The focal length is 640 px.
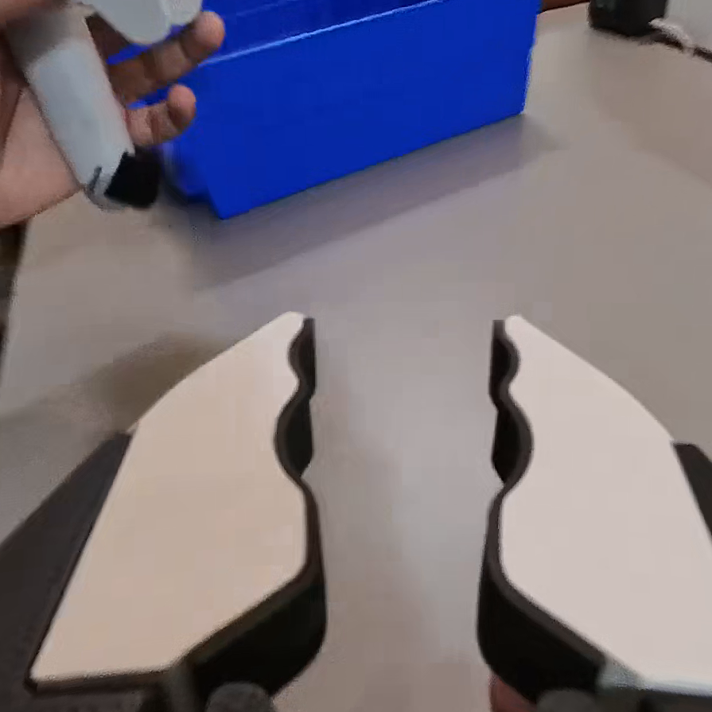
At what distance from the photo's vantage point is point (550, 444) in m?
0.092

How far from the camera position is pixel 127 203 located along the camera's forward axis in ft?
0.977

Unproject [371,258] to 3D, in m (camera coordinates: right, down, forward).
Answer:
(0.012, -0.059, 0.386)

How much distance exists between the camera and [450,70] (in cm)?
45.5

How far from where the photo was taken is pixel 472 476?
253 mm

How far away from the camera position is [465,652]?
0.201 meters

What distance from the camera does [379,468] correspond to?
264mm

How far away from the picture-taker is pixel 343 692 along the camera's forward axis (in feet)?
0.656

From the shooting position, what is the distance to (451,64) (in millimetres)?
452

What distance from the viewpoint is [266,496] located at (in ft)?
0.279
